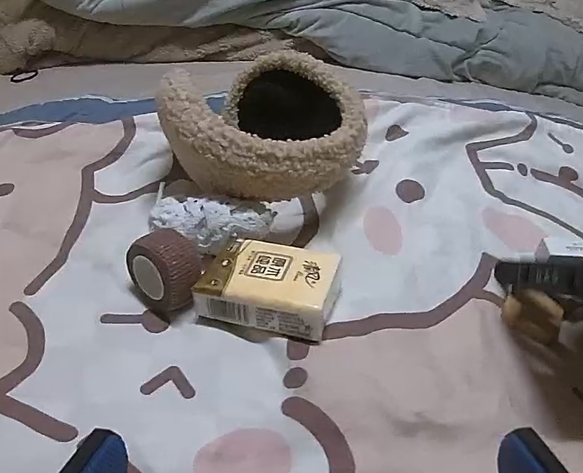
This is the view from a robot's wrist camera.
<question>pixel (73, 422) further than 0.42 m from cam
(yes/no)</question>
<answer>no</answer>
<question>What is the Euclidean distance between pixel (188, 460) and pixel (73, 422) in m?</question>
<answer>0.064</answer>
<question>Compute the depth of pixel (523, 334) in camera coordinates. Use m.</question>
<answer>0.241</answer>
